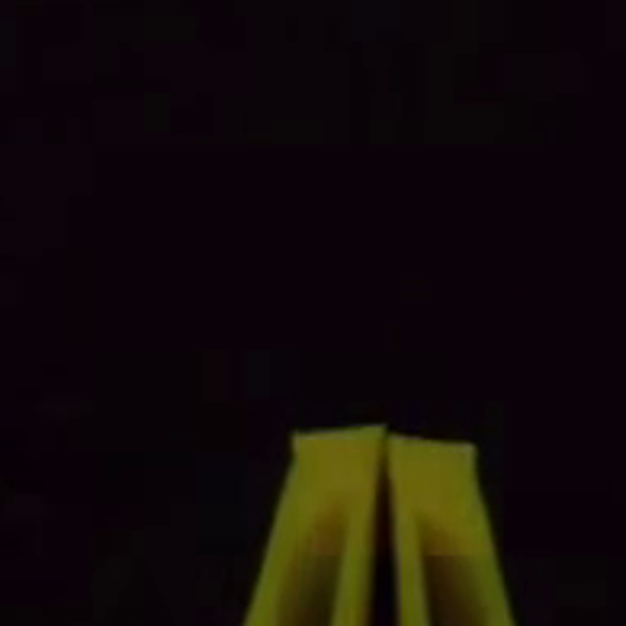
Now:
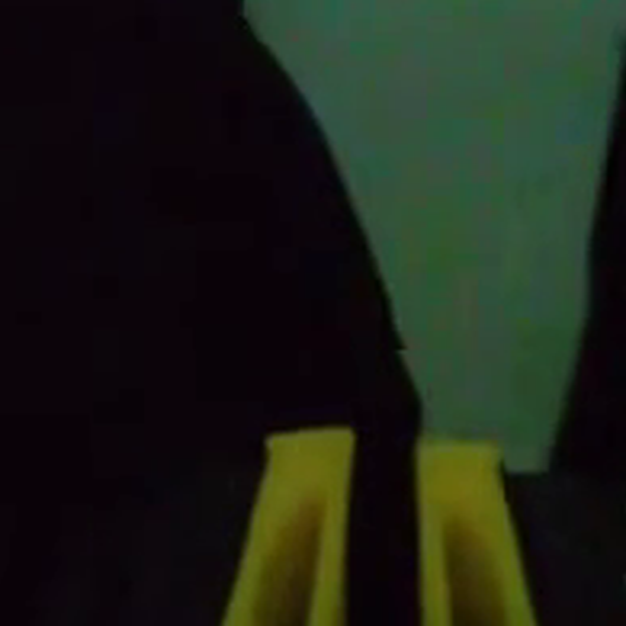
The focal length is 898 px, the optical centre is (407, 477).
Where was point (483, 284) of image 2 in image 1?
out of view
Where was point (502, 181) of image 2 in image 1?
out of view
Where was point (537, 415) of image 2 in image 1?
out of view
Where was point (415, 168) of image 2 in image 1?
out of view
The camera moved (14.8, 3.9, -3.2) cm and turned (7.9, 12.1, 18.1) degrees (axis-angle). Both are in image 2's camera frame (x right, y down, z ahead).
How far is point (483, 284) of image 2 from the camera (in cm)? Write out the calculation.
Same point in image 1: out of view, so can't triangulate
Depth ≈ 34.1 cm
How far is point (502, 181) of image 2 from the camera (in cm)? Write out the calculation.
Same point in image 1: out of view, so can't triangulate
Depth ≈ 35.9 cm
